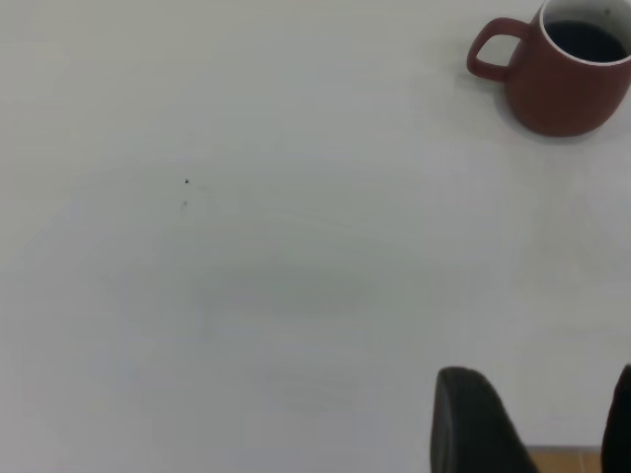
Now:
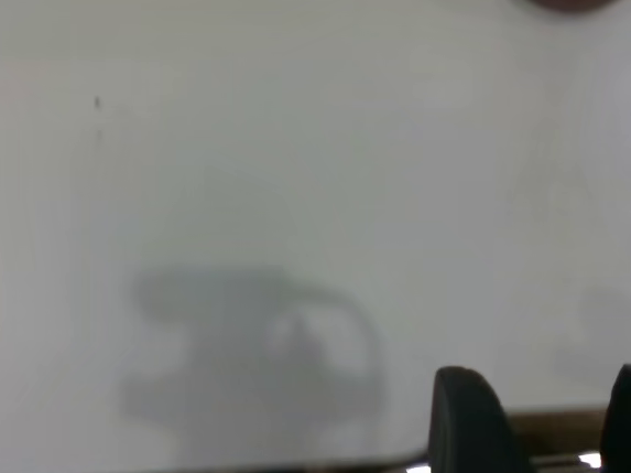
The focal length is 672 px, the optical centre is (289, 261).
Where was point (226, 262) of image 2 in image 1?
[280, 301]
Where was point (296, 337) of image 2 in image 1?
[337, 366]
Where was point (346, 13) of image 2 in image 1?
[388, 130]
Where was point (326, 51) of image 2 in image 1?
[372, 153]
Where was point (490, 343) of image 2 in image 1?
[515, 383]
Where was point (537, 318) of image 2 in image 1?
[558, 364]
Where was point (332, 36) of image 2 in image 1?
[377, 144]
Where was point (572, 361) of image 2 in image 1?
[593, 405]
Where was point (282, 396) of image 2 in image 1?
[321, 417]
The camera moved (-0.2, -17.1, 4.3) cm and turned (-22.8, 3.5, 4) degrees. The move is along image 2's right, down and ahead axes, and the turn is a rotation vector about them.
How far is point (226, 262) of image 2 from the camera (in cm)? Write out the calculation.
Match in image 1: (280, 301)
Lens distortion: small
Without the rotation = (280, 301) rotated by (22.8, -3.5, -4) degrees = (230, 26)
Disparity in y = 26 - 262 = -236 px
Pixels from centre = 26 - 261 = -235 px
Depth = (focal length * move down - pixels from centre * move ahead) / disparity = (672 * (-17.1) - (-235) * 4.3) / (-236) = (-11491.2 - (-1010.5)) / (-236) = -10480.7 / (-236) = 44.4 cm
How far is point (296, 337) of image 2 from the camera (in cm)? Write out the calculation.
Match in image 1: (337, 366)
Lens distortion: small
Without the rotation = (337, 366) rotated by (22.8, -3.5, -4) degrees = (294, 92)
Disparity in y = 92 - 337 = -245 px
Pixels from centre = 92 - 261 = -169 px
Depth = (focal length * move down - pixels from centre * move ahead) / disparity = (672 * (-17.1) - (-169) * 4.3) / (-245) = (-11491.2 - (-726.7)) / (-245) = -10764.5 / (-245) = 43.9 cm
